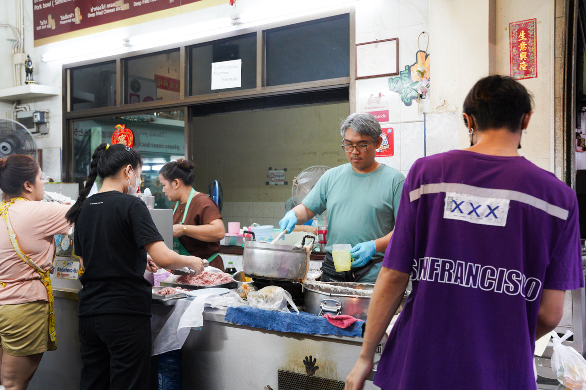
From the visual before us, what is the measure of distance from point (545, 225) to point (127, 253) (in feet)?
5.59

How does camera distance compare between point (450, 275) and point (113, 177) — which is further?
point (113, 177)

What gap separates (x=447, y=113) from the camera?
3549 millimetres

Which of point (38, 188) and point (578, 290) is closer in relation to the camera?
point (578, 290)

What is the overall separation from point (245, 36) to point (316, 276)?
10.1 ft

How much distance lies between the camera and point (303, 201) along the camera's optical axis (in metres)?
2.90

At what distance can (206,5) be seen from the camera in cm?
492

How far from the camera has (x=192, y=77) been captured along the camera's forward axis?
16.9 ft

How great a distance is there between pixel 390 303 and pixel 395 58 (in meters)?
3.06

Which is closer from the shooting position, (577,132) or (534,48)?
(534,48)

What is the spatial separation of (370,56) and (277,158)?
4092mm

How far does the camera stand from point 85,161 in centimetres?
589

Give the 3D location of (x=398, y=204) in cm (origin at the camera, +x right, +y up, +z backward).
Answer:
(61, -5, -260)

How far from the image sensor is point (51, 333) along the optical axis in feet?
8.70

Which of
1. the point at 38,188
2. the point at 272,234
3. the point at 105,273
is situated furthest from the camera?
the point at 272,234

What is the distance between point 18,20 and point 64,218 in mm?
4942

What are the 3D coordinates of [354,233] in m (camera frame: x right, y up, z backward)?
(0.35, -0.22, -2.60)

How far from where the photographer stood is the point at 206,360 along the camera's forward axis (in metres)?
2.40

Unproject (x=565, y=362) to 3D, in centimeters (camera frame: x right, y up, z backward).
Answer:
(108, -67, -179)

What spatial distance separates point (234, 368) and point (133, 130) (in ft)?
13.5

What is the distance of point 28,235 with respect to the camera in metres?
2.54

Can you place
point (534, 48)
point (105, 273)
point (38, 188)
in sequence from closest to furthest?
point (105, 273)
point (38, 188)
point (534, 48)

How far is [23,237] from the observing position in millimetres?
2527
